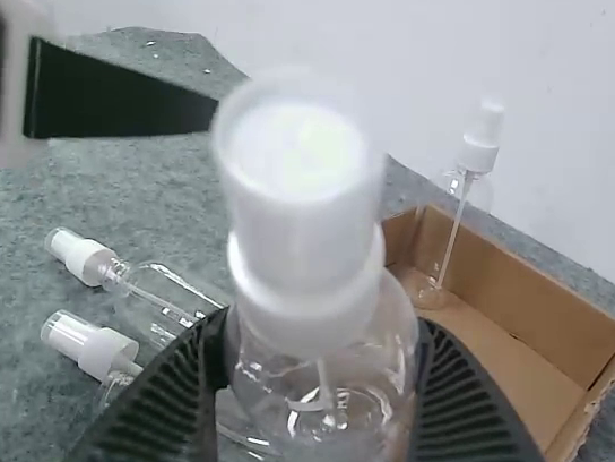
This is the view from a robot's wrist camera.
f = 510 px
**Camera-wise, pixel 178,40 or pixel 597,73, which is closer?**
pixel 597,73

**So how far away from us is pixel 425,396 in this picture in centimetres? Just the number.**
9.8

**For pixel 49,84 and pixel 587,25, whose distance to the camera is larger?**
pixel 587,25

